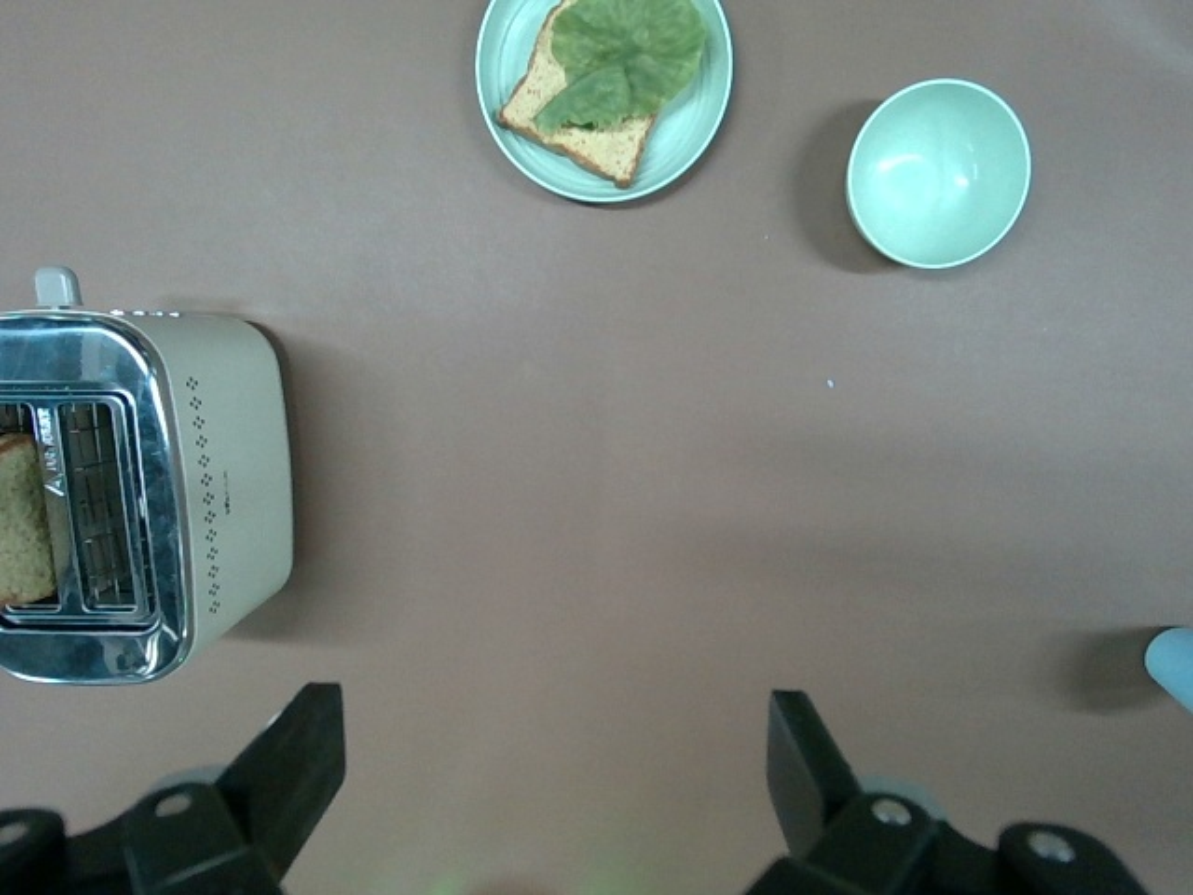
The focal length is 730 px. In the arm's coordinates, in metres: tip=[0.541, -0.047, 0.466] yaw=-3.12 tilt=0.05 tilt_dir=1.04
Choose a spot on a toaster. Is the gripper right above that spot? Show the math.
Toaster: pixel (151, 411)
Going straight down, the gripper lands at: (605, 456)
Error right in the picture ~ -0.282 m
Error up in the picture ~ 0.056 m
Picture right, in the arm's axes = (cos(yaw), sin(yaw)) = (cos(-3.12), sin(-3.12)) = (-1.000, -0.022)
Picture up, in the arm's axes = (-sin(yaw), cos(yaw)) = (0.022, -1.000)
Move = error right * picture right + error up * picture up = -0.282 * (-1.000, -0.022) + 0.056 * (0.022, -1.000) = (0.283, -0.050) m
New position = tip + move = (0.541, -0.047) + (0.283, -0.050) = (0.824, -0.097) m
Distance to move = sqrt(0.283**2 + (-0.050)**2) = 0.287 m
Lined up (within 0.02 m)? 0.287 >= 0.02, so no
